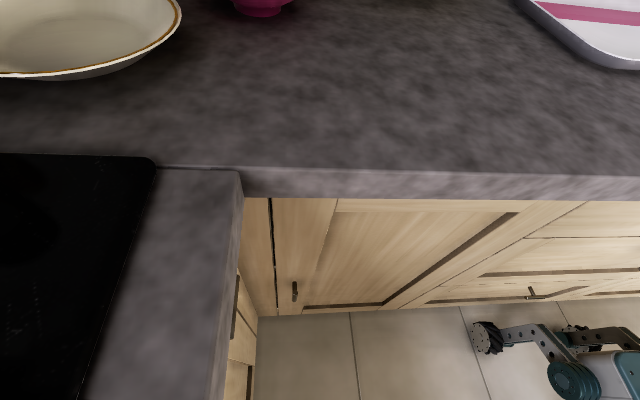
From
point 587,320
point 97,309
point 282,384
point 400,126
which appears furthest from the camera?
point 587,320

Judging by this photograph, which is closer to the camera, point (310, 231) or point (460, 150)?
point (460, 150)

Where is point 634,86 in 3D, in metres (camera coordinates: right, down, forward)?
(0.415, -0.150, 0.343)

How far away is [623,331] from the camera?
83.1 centimetres

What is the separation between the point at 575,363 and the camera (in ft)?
2.310

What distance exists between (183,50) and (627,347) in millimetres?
1385

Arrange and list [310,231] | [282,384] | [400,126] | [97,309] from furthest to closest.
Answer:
1. [282,384]
2. [310,231]
3. [400,126]
4. [97,309]

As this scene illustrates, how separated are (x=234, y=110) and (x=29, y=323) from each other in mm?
179

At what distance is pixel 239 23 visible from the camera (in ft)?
1.013

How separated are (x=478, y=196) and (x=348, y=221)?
0.552 feet

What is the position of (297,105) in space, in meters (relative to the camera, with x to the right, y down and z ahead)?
(-0.021, -0.086, 0.237)

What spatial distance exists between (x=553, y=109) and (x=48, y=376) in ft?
1.467

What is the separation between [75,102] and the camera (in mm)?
206

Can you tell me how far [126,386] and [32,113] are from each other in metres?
0.212

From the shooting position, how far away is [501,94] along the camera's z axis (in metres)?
0.291

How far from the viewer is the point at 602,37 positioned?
16.52 inches

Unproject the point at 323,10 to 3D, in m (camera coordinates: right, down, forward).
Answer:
(0.005, -0.261, 0.358)

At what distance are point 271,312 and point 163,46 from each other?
0.745 metres

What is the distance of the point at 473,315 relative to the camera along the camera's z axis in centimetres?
106.0

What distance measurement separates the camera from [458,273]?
1.933ft

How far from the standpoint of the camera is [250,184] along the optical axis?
20.6 centimetres

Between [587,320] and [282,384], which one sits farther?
[587,320]

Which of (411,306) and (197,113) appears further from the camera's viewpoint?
(411,306)
